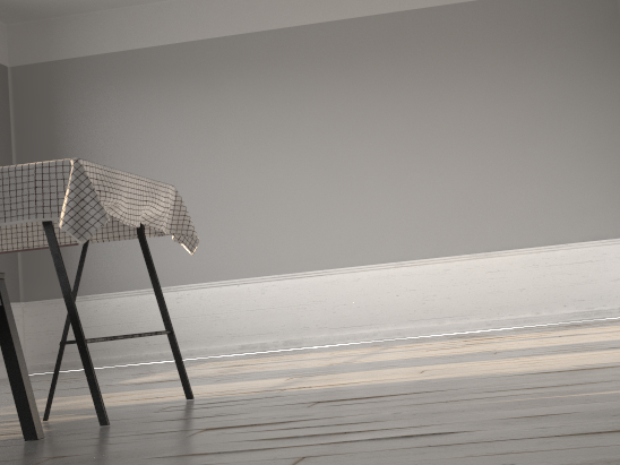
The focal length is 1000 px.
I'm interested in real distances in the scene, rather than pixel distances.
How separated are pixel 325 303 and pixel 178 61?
238 centimetres

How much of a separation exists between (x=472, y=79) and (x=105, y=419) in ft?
18.2

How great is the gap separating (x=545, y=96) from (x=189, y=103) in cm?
293

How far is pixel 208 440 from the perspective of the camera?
2.33 metres

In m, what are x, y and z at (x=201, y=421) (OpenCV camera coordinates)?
(-0.29, 0.52, 2.81)

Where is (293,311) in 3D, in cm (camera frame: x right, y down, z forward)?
(-13, 63, 809)

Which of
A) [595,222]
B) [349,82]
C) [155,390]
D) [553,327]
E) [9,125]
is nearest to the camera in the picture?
[155,390]

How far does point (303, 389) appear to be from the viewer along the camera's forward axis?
3.57m

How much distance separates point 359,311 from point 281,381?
3865mm

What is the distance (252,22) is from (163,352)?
9.22 feet

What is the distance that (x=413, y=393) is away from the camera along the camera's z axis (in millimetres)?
2955

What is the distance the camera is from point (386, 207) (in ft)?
26.2

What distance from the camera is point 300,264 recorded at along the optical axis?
8.11 m

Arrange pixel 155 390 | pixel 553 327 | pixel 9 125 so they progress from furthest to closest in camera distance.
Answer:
pixel 9 125 → pixel 553 327 → pixel 155 390

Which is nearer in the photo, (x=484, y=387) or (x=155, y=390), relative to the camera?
(x=484, y=387)

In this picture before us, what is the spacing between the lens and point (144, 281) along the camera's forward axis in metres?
8.41

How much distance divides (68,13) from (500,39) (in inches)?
145

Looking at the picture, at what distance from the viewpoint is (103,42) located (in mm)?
8614

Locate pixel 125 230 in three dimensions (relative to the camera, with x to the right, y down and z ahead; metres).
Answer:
(-0.69, -0.01, 3.82)

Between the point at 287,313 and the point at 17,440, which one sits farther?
the point at 287,313

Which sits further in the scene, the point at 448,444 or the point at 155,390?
the point at 155,390

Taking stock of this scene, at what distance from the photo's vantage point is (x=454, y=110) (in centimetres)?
790

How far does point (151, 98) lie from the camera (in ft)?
27.8
